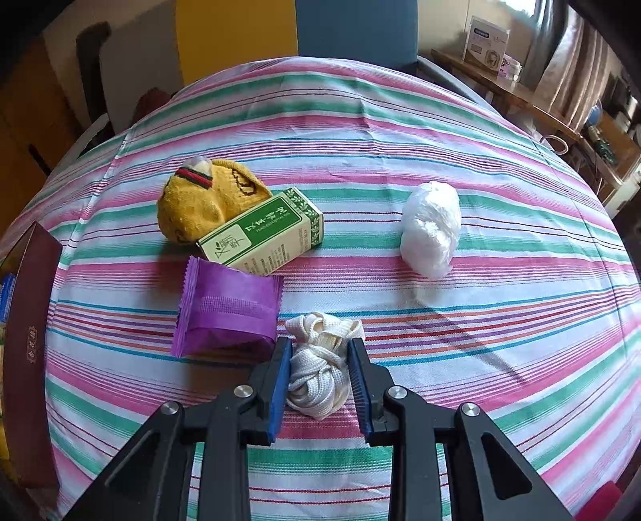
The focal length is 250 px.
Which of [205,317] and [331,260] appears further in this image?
[331,260]

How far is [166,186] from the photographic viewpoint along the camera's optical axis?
126 millimetres

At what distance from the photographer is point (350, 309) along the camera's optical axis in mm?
144

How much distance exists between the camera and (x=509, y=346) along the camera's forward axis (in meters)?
0.13

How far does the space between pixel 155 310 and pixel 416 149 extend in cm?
27.4

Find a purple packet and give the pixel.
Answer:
(228, 313)

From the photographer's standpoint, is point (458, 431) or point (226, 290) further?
point (226, 290)

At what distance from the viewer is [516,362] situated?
0.12 meters

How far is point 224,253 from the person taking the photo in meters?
0.13

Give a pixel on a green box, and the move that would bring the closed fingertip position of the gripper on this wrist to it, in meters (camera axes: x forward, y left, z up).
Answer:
[264,232], offset (0.005, 0.032, 0.063)

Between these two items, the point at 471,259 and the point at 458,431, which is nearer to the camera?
the point at 458,431

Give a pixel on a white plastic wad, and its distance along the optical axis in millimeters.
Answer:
(433, 228), 130 millimeters

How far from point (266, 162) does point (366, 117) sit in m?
0.13

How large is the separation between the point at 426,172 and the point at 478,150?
0.12m

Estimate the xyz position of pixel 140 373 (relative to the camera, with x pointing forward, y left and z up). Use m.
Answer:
(0.121, 0.116, -0.061)

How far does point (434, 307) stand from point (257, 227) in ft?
0.39

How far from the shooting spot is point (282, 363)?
99 millimetres

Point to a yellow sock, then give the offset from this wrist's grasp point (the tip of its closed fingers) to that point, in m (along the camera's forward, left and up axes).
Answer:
(196, 204), offset (0.002, 0.074, 0.082)

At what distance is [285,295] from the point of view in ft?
0.49

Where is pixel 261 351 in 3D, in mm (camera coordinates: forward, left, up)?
(129, 31, -39)

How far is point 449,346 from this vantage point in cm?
13.2
